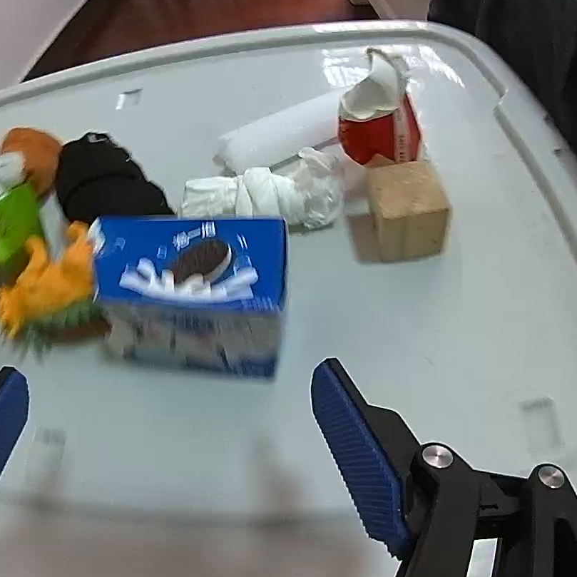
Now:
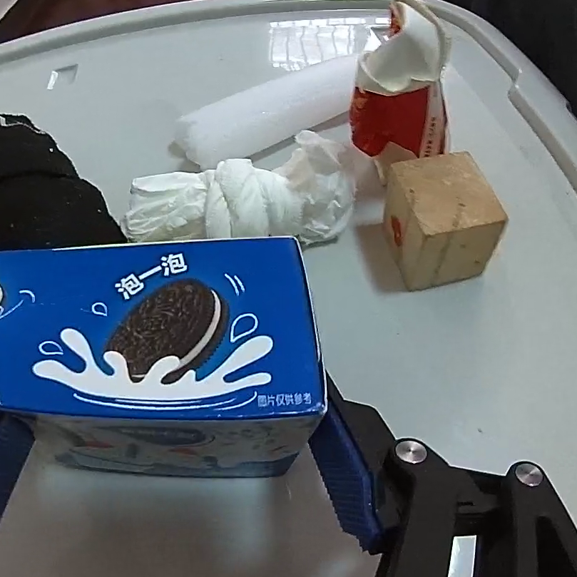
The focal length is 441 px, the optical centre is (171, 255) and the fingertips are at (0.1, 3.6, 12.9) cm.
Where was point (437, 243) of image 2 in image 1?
[396, 225]
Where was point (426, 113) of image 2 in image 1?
[394, 132]
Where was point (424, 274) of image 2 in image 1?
[392, 249]
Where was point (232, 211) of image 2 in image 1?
[254, 203]
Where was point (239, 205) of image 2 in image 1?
[258, 199]
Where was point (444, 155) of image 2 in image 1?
[411, 162]
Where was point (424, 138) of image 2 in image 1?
[396, 150]
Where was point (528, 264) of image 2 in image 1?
[481, 245]
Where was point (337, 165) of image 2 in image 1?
[329, 172]
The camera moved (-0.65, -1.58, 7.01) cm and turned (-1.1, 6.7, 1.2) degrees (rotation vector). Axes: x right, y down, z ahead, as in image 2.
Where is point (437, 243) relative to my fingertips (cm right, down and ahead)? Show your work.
Match in image 1: (396, 225)
Lens distortion: too large to triangulate
Estimated depth ≈ 12.8 cm
Right of the camera ≈ 8.9 cm
Down from the camera ≈ -0.4 cm
Offset = (right, down, depth) - fingertips = (8.9, -0.4, 12.8) - (0.1, 3.6, 12.9) = (8.8, -4.0, -0.1) cm
Between the fingers? no
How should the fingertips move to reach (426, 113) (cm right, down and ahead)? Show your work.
Match in image 1: (394, 132)
Lens distortion: too large to triangulate
Estimated depth ≈ 13.9 cm
Right of the camera ≈ 9.6 cm
Down from the camera ≈ -5.3 cm
Offset = (right, down, depth) - fingertips = (9.6, -5.3, 13.9) - (0.1, 3.6, 12.9) = (9.5, -8.9, 1.0) cm
Between the fingers? no
